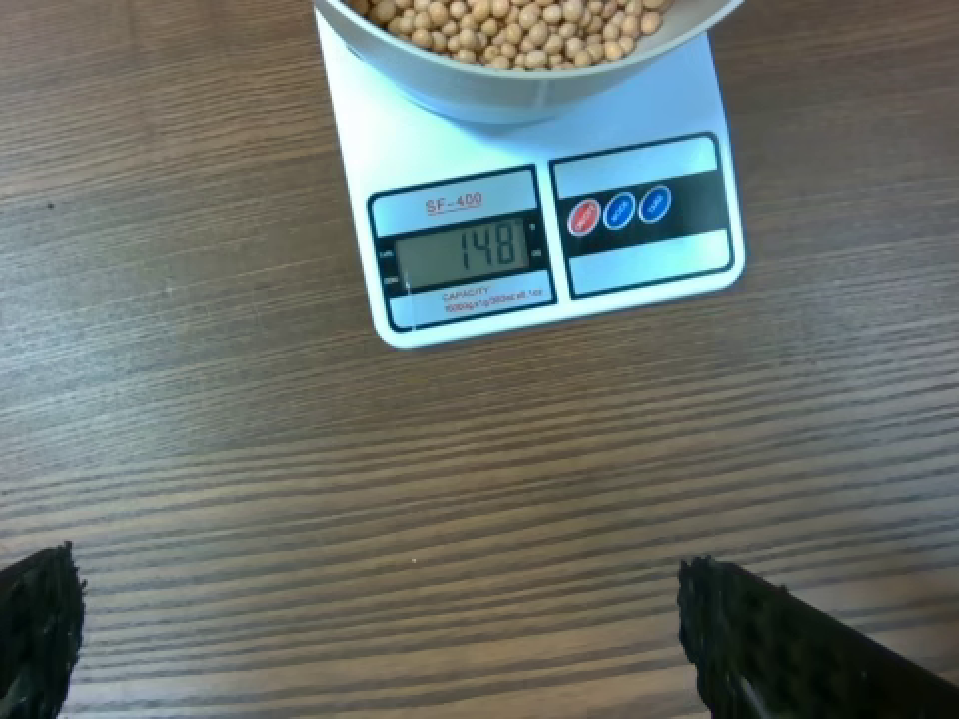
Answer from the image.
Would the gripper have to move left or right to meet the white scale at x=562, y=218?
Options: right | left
right
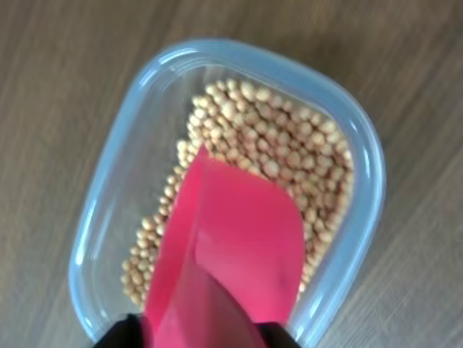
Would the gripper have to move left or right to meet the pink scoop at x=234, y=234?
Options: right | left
right
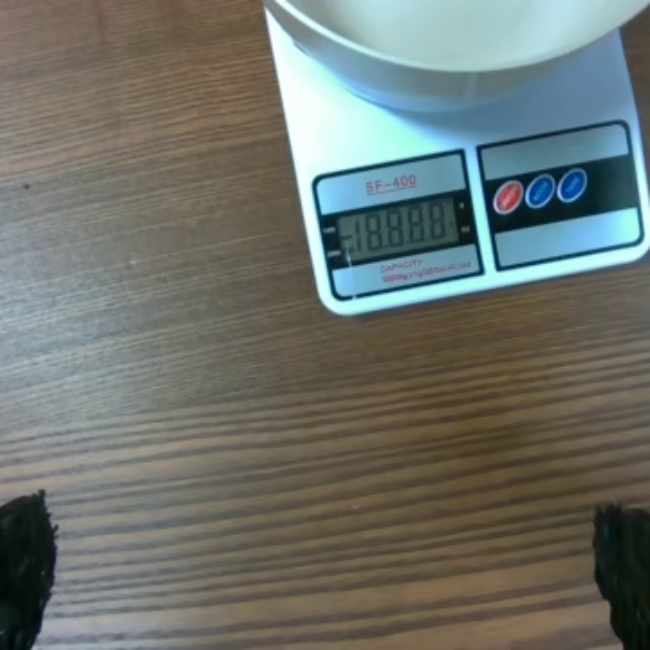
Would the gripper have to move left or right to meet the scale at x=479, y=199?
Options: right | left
right
